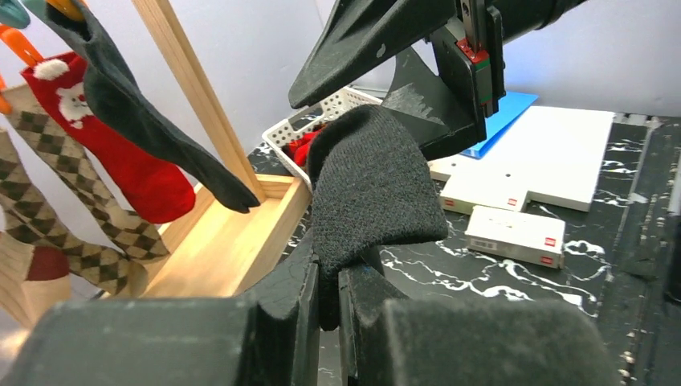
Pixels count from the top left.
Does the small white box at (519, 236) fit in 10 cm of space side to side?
Yes.
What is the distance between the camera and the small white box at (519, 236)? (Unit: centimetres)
43.9 cm.
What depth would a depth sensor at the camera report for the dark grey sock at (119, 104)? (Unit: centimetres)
29.7 cm.
